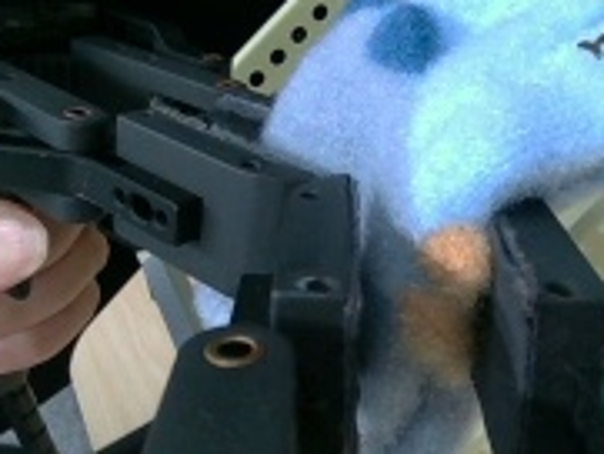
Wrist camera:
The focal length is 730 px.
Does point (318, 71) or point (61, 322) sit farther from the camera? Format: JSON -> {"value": "point (61, 322)"}
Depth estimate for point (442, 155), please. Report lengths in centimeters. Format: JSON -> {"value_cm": 9.0}
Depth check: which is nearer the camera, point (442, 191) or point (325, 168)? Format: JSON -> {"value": "point (442, 191)"}
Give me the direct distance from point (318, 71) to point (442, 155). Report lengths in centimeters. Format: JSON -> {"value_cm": 4.5}
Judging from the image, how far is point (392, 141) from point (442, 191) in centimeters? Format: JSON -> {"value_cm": 1.4}
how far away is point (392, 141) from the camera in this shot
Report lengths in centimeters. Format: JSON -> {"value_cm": 9.9}
